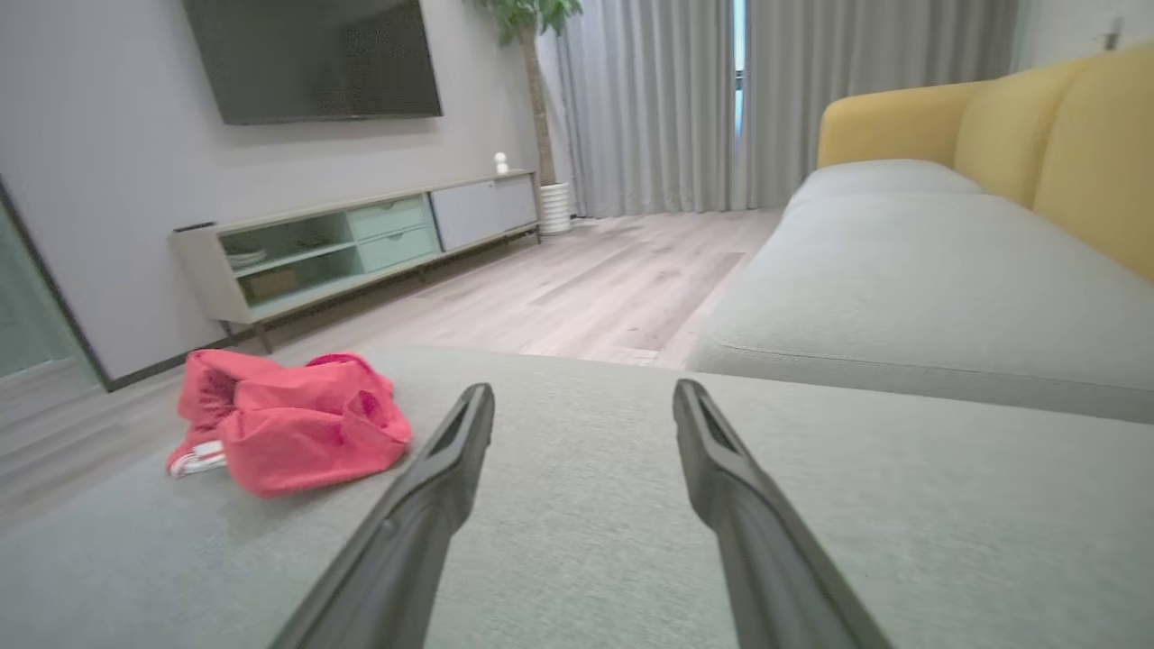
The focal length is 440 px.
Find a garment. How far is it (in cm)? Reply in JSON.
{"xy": [288, 424], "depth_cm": 30.4}
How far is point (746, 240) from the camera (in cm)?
239.7
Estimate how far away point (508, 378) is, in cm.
44.8
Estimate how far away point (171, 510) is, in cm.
32.4
